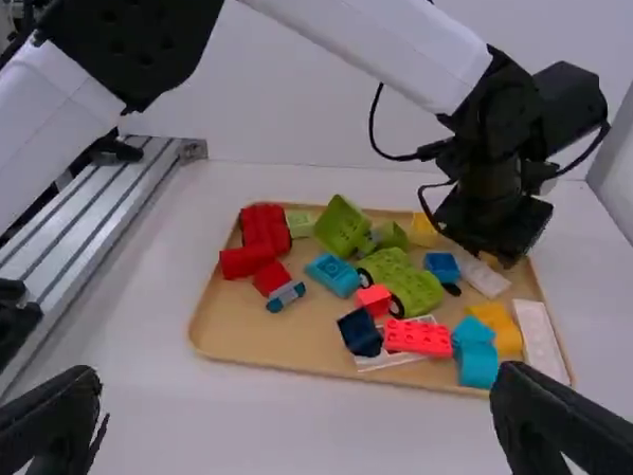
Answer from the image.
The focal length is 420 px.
> Which side edge of the frame is the knobbly red brick at 416,336 farthest from: right or left?
left
> If the knobbly red brick at 416,336 is struck on the side facing toward the long white brick at 542,341, which way does it get knocked from the camera's view, left or right?
left
